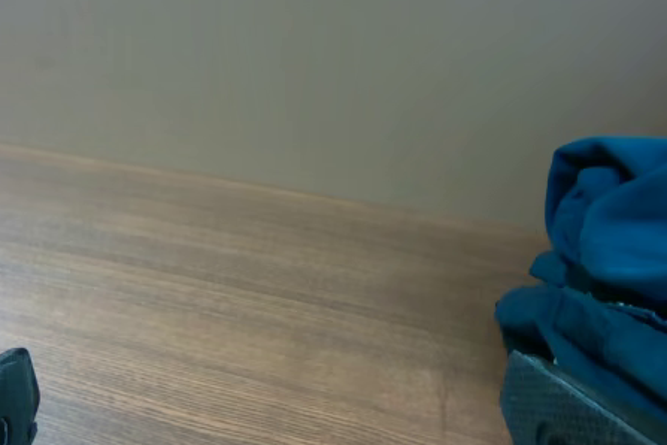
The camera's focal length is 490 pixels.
The gap from the gripper tips to the blue fabric at pixel column 654, row 203 is around 0.291 m.
